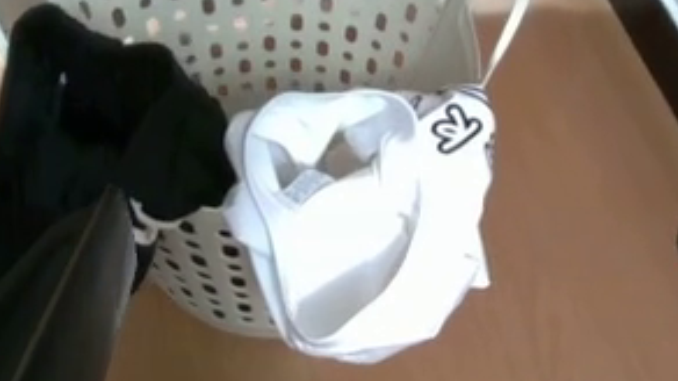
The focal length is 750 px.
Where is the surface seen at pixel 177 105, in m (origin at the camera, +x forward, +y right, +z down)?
(0.581, -0.122, -0.063)

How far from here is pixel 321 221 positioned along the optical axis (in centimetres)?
56.6

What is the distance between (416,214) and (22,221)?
29.8 cm

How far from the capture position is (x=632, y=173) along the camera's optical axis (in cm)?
104.5

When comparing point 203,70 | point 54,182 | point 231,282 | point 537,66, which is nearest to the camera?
point 54,182

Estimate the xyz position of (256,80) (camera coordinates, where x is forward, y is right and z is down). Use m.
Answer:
(0.968, -0.103, -0.137)

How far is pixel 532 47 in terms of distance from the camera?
1185mm

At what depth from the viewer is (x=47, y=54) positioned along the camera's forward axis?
1.922 ft

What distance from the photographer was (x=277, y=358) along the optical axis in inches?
33.82

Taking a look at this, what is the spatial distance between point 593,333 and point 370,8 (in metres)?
0.464

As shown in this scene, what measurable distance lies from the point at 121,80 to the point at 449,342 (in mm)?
490

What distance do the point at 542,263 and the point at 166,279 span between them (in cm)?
46.6

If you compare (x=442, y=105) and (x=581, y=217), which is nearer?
(x=442, y=105)

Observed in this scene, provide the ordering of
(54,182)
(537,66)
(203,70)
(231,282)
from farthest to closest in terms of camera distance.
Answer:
(537,66) → (203,70) → (231,282) → (54,182)

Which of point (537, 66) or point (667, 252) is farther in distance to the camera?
point (537, 66)

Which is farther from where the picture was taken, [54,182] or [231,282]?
[231,282]

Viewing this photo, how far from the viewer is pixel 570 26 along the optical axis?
121.6 cm

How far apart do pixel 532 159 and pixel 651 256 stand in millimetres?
206

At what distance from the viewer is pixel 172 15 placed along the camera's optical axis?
0.852m

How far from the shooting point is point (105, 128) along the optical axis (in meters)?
0.594

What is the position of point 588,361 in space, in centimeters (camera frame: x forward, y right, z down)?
(86.9, 29.5, 20.2)

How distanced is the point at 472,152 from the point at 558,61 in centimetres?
66.1

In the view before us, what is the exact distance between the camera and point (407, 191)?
0.567 m
